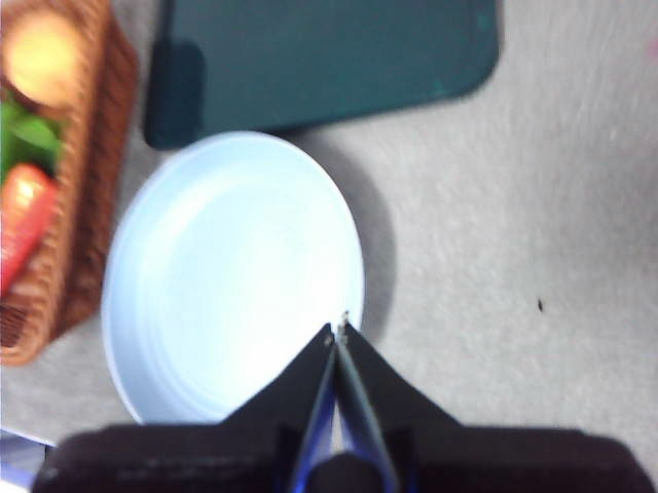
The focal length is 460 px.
From the end effector fingertips to the blue plate at pixel (227, 278) it is 8.1 inches.
